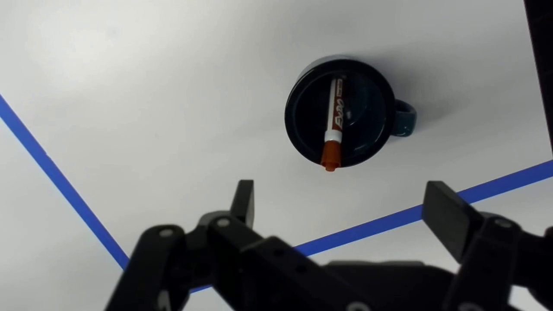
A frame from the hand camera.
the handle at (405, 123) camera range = 31.0 cm
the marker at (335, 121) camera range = 31.5 cm
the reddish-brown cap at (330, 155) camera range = 30.2 cm
